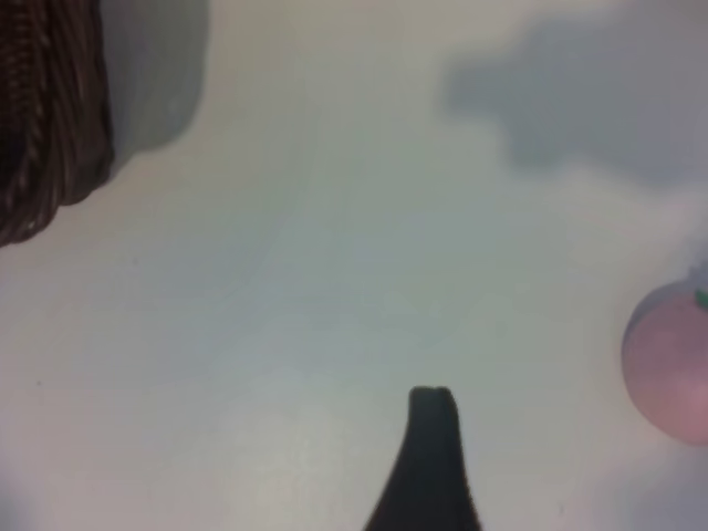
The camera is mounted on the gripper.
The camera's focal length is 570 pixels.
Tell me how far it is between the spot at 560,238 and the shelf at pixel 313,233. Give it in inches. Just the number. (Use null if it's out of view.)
null
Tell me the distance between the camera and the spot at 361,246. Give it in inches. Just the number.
9.2
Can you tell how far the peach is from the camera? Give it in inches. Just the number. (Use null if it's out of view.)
8.0
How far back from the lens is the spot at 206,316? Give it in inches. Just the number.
9.3
